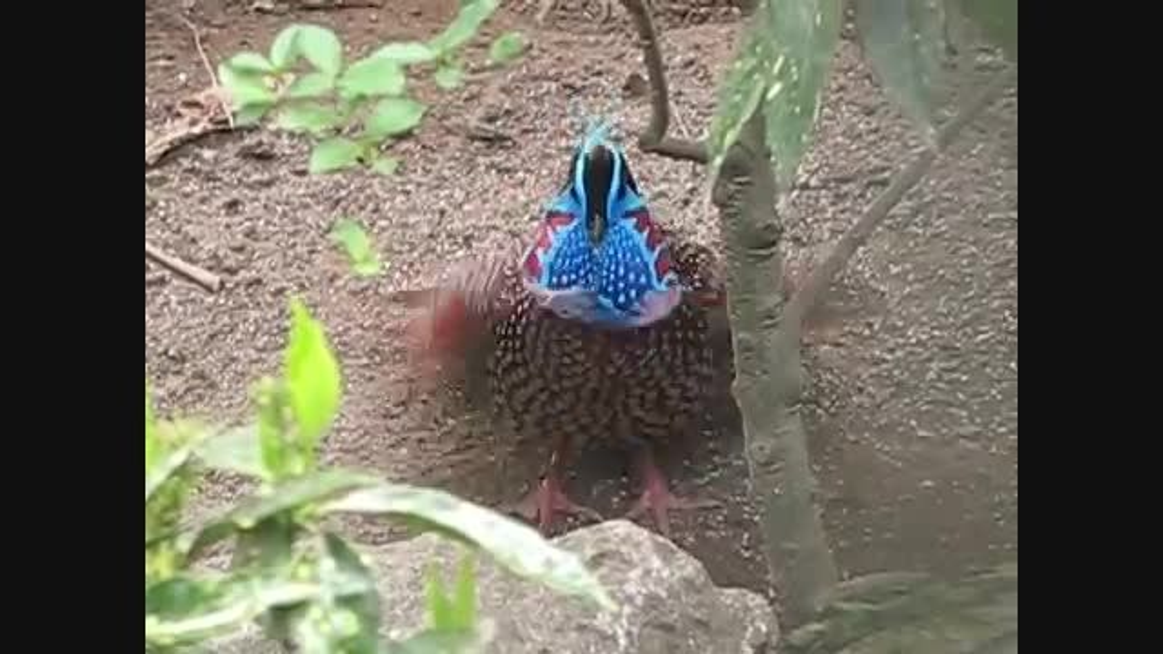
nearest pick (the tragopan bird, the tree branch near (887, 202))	tree branch
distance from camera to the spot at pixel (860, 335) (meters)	3.15
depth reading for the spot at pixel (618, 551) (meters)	2.48
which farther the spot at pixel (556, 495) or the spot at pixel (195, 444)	spot at pixel (556, 495)
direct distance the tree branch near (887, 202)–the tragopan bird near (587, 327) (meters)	0.71
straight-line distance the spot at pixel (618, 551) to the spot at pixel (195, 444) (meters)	0.89
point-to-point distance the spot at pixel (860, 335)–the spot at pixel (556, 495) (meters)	0.37
